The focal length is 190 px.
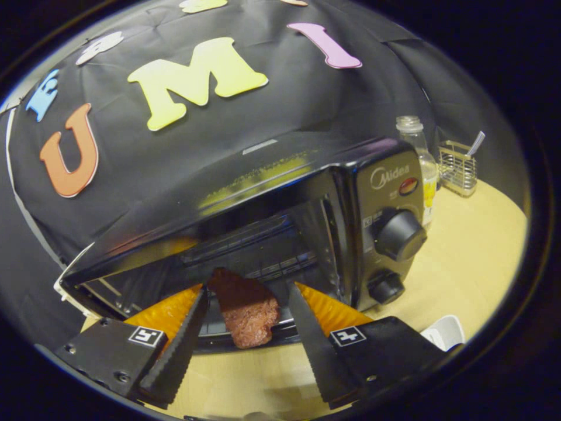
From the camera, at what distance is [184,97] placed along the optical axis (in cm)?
37.3

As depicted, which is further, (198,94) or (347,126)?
(347,126)

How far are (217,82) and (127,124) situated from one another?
0.290 metres

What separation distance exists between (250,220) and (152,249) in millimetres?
62

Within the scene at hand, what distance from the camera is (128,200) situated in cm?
41.7

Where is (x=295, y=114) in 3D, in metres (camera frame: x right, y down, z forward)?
(0.053, -0.296, 0.451)

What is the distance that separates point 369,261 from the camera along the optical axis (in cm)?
13.2

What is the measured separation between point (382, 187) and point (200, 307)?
0.507 ft

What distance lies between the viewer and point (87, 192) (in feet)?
1.180

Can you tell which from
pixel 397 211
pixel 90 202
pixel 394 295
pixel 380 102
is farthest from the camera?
pixel 380 102

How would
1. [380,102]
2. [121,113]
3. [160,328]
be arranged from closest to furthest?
[160,328] → [121,113] → [380,102]

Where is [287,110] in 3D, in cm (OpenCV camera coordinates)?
(3.1, -30.6, 44.5)

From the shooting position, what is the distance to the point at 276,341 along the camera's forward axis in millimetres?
174

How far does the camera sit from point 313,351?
75 millimetres

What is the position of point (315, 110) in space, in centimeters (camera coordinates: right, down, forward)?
(11.2, -31.9, 45.6)

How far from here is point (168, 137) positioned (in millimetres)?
399

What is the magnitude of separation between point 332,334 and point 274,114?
0.518 m

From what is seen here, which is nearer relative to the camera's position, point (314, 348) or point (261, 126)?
point (314, 348)

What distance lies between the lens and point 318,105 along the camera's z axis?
452 millimetres

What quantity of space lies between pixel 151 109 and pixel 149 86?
0.325 feet

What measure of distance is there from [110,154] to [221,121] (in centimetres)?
35.4

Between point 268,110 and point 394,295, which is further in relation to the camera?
point 268,110

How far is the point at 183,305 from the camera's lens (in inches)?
4.07
